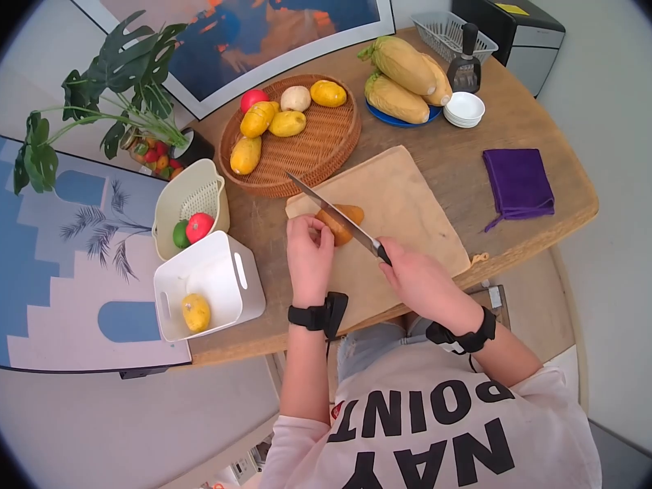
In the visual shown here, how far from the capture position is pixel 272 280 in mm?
492

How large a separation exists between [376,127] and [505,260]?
385 millimetres

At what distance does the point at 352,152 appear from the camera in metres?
0.504

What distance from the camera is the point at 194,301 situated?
0.478 metres

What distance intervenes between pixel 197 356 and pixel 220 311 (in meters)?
0.156

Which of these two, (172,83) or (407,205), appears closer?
(407,205)

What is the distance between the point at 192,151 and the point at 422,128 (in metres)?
0.720

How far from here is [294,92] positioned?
497 mm

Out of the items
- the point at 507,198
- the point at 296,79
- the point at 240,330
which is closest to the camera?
the point at 507,198

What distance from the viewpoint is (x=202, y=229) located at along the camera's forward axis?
0.499 metres

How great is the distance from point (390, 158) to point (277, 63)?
0.494 metres

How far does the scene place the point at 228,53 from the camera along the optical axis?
20.47 inches

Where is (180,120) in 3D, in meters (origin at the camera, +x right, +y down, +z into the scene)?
(-0.500, -0.422, 0.674)

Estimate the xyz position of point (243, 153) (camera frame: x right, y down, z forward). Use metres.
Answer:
(-0.180, -0.195, 0.497)

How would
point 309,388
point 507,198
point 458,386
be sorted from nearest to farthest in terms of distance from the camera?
point 458,386, point 309,388, point 507,198

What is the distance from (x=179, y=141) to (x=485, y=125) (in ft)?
2.444

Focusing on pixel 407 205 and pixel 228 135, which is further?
pixel 228 135

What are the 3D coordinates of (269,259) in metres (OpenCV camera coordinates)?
(-0.115, 0.030, 0.501)

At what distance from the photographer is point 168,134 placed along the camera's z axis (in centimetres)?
50.5

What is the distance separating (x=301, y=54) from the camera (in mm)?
598

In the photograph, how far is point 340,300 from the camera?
1.256 feet

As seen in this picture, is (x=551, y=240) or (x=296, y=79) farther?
(x=296, y=79)

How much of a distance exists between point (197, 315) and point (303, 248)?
0.980 ft
